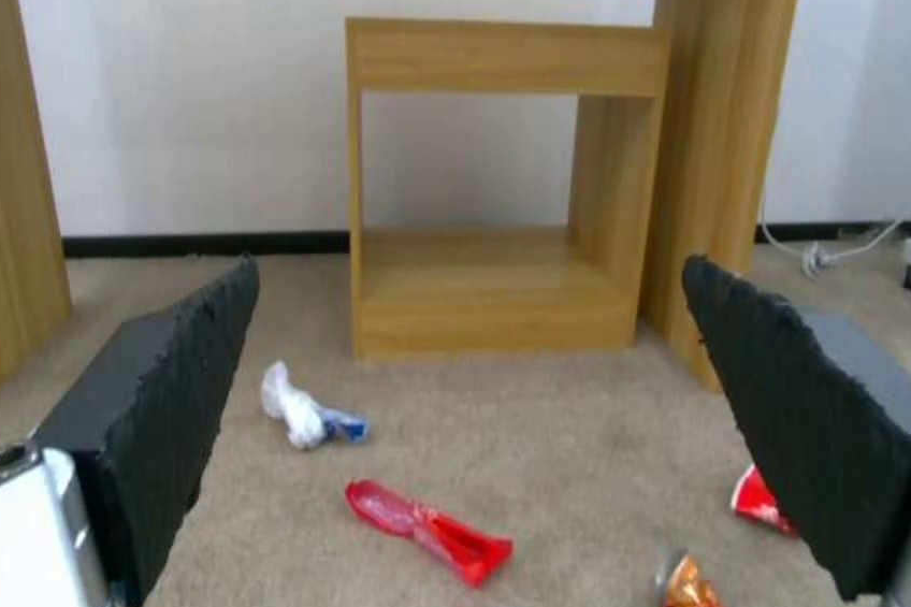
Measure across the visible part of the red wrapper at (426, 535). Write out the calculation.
Real span ~ 21.5 cm
Endpoints: (347, 503), (501, 566)
Apparent span = sqrt((501 - 347)**2 + (566 - 503)**2) = 166 px
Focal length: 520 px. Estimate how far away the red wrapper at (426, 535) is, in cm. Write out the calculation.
Depth = focal length * real span / apparent span = 520 * 21.5 / 166 = 67.3 cm
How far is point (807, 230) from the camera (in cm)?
162.6
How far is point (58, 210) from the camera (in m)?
1.355
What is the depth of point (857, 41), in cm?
148.9
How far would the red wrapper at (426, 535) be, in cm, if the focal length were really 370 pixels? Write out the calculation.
Depth = focal length * real span / apparent span = 370 * 21.5 / 166 = 47.9 cm
